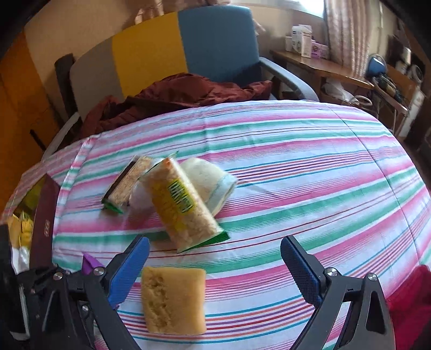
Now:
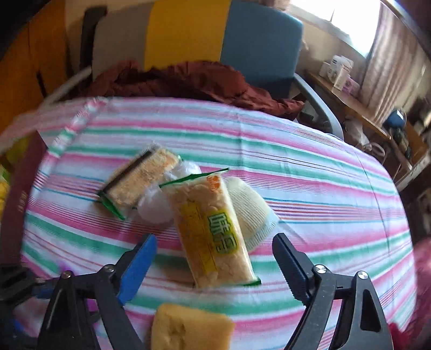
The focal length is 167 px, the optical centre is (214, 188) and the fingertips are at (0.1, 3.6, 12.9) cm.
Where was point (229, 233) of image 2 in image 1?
[185, 195]
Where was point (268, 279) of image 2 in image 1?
[245, 235]
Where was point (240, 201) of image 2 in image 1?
[195, 172]
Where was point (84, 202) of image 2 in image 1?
[95, 212]
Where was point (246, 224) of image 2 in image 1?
[203, 188]
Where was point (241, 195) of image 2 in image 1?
[196, 168]
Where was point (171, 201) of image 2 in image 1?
[145, 187]
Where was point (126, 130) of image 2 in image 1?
[116, 153]
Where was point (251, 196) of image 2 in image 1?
[204, 167]
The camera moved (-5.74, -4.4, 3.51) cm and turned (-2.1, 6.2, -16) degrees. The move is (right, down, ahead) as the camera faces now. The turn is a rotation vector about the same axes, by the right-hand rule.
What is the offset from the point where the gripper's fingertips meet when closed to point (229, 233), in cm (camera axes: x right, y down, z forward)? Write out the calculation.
Same point in image 1: (185, 195)
Lens distortion: small
Corrected for the turn = (185, 195) rotated by (2.1, -6.2, 16) degrees = (166, 178)
Parallax in x = 166 − 229 = -63 px
Pixels from centre = 166 − 214 = -48 px
Depth = (focal length × move right − pixels from centre × move ahead) / parallax = (167 × (-5.74) − (-48) × 3.51) / (-63) = (-958.58 − (-168.48)) / (-63) = -790.1 / (-63) = 12.5 cm
Right of the camera = (x − centre x) × depth / focal length = (229 − 214) × 12.5 / 167 = 1.1 cm
Down from the camera = (y − centre y) × depth / focal length = (233 − 188) × 12.5 / 167 = 3.4 cm
Offset = (right, down, depth) − fingertips = (1.1, 3.4, 12.5) − (0.1, 3.6, 12.9) = (1.0, -0.2, -0.4) cm
Between the fingers? yes
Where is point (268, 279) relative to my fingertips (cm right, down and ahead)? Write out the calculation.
Same point in image 1: (245, 235)
Lens distortion: too large to triangulate
Depth ≈ 14.8 cm
Right of the camera ≈ 5.6 cm
Down from the camera ≈ 9.4 cm
Offset = (right, down, depth) − fingertips = (5.6, 9.4, 14.8) − (0.1, 3.6, 12.9) = (5.5, 5.8, 1.9) cm
Between the fingers? no
